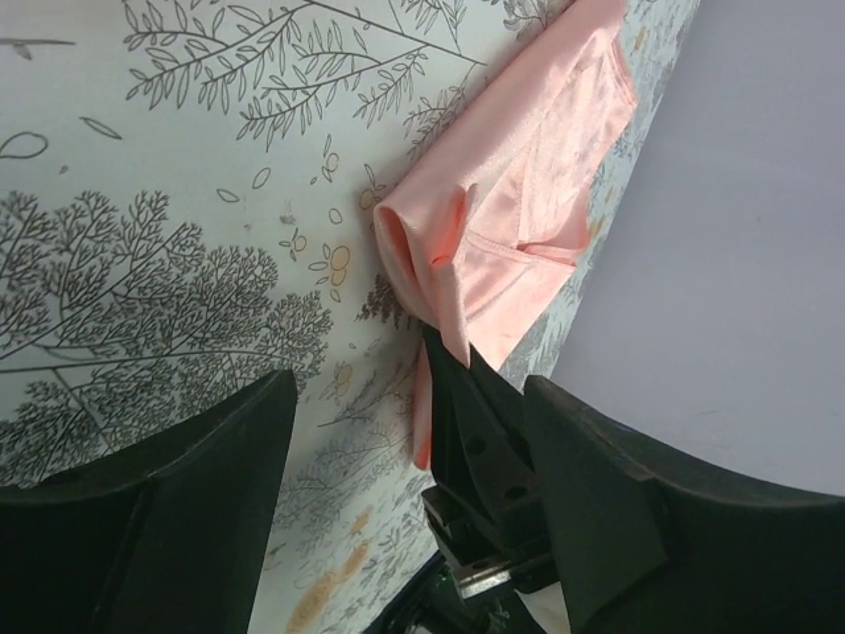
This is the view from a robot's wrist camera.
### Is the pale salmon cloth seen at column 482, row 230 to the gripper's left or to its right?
right

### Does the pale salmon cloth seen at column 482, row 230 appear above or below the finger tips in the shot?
above

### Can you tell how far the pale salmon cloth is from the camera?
28.3 cm

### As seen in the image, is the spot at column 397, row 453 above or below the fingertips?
below

